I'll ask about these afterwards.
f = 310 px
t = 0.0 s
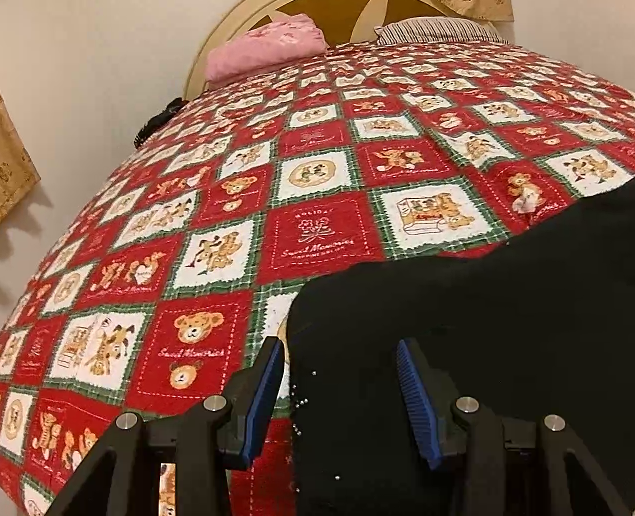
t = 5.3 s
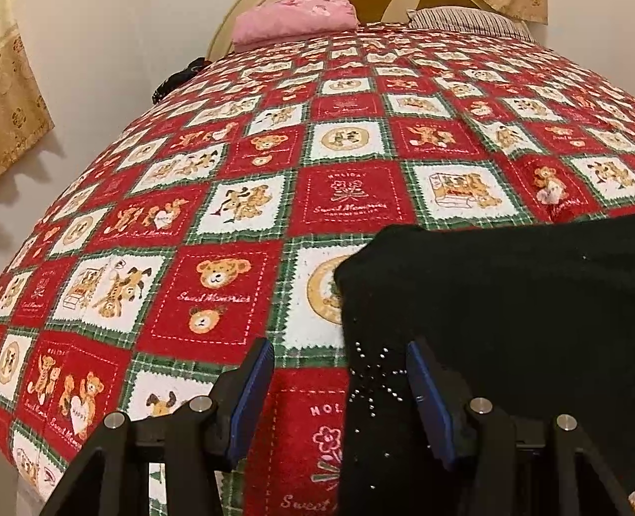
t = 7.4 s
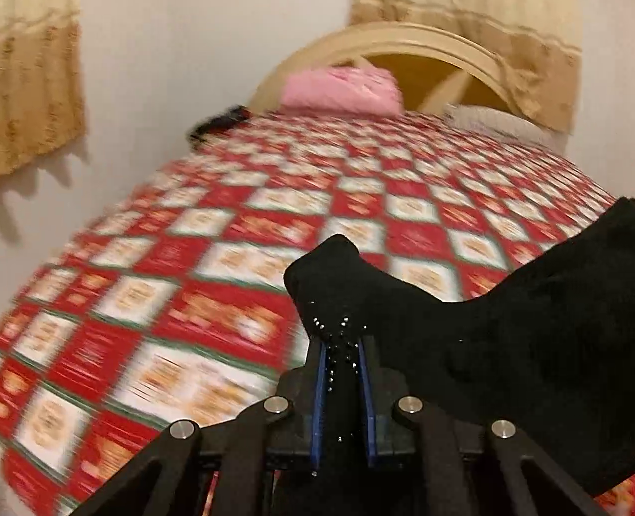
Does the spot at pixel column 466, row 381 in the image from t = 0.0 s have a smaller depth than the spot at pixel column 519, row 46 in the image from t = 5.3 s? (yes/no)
Yes.
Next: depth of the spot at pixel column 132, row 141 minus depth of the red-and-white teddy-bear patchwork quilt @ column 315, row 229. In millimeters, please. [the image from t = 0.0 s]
Approximately 1477 mm.
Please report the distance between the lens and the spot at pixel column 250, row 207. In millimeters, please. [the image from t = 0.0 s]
Approximately 301 mm.
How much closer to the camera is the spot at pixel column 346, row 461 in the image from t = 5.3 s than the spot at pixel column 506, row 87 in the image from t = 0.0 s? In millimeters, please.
305 mm.
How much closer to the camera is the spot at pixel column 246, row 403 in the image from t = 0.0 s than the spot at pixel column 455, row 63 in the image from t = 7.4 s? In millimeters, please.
1270 mm.
